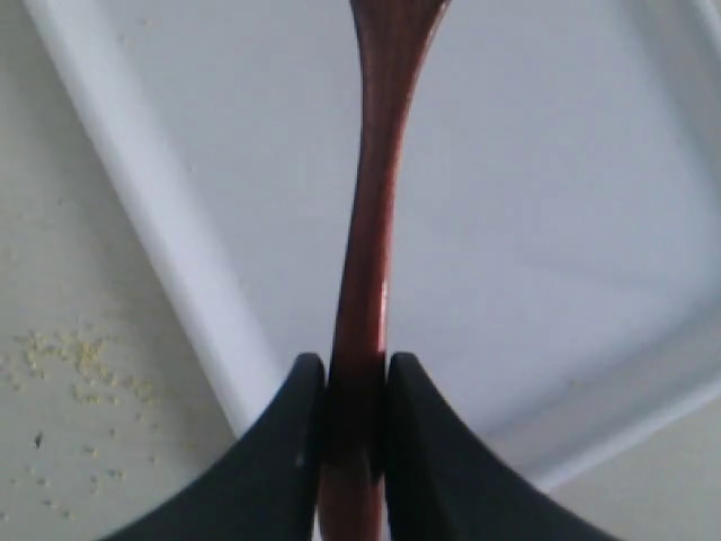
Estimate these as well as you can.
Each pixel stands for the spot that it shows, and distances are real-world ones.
Question: How far is the spot at pixel (519, 382) located from the spot at pixel (285, 151)?
Answer: 4.1 inches

Question: If I'm looking through this camera, how far away is the spot at pixel (519, 382)?
Answer: 7.1 inches

Question: How far from the camera would you say the spot at pixel (297, 255) is?
Answer: 6.9 inches

Question: Could you estimate how far the spot at pixel (113, 147) is from the camera?
Answer: 6.6 inches

Question: What's the distance from my viewpoint to the spot at pixel (647, 388)?
Answer: 7.0 inches

Question: Along the viewing direction, how far away is the spot at pixel (29, 327)?
Answer: 6.8 inches

Question: How far away does the spot at pixel (285, 151) sit from the point where this was shot?
Answer: 6.9 inches

Question: Checking: how far is the spot at pixel (69, 399) from the spot at pixel (297, 255)?
Answer: 3.3 inches

